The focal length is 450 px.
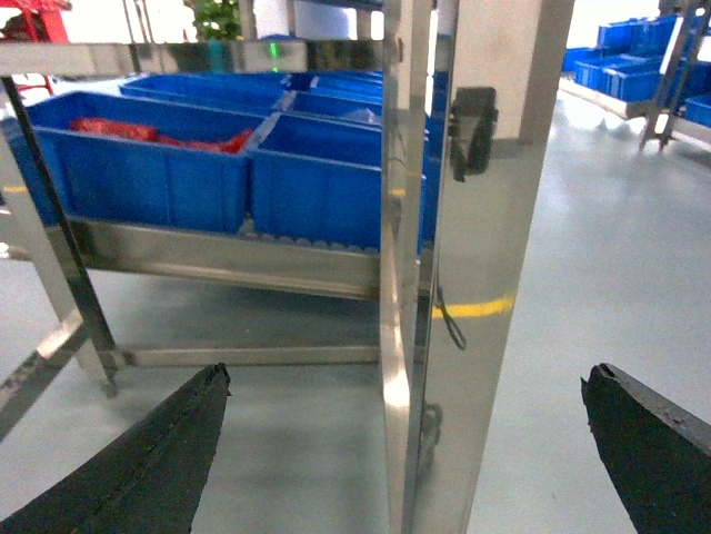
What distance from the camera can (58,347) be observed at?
0.742m

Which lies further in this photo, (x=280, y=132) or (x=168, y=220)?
(x=280, y=132)

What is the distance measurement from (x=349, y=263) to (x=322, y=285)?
0.246 ft

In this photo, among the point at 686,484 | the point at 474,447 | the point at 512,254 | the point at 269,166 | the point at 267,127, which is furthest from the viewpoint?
the point at 267,127

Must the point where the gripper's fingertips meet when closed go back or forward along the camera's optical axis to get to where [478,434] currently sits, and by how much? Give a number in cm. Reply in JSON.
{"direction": "forward", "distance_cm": 13.8}

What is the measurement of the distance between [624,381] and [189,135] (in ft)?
3.907

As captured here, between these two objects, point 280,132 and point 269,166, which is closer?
point 269,166

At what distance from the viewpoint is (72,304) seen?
78.8 centimetres

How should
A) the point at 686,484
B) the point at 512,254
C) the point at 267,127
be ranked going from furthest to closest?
the point at 267,127
the point at 512,254
the point at 686,484

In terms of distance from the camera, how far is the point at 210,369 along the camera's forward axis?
0.318 feet

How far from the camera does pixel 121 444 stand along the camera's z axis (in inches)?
2.90

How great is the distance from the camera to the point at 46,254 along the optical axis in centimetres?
73.6

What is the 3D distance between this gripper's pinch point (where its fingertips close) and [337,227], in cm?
82.7

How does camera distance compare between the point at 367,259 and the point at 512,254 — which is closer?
the point at 512,254

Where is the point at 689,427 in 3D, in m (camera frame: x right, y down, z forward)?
(0.055, 0.026, 0.076)

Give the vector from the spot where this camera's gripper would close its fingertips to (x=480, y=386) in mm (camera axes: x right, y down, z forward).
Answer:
(49, 31, 119)

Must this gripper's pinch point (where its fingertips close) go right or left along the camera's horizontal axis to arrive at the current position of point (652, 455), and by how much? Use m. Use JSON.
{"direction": "right", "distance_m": 0.043}

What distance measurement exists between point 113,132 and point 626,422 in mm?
1176

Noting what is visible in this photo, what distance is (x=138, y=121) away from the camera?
42.92 inches

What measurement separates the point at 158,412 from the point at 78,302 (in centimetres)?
85.2

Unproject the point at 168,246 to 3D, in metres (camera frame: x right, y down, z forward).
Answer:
(-0.374, -0.060, 0.852)

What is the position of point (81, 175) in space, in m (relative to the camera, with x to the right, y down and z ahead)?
(-0.525, -0.191, 0.826)

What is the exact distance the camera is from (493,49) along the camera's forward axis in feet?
0.455

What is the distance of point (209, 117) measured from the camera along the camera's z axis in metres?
1.087

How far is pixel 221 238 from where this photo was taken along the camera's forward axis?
848 millimetres

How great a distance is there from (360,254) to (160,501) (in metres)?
0.805

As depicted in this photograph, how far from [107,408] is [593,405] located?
0.996 m
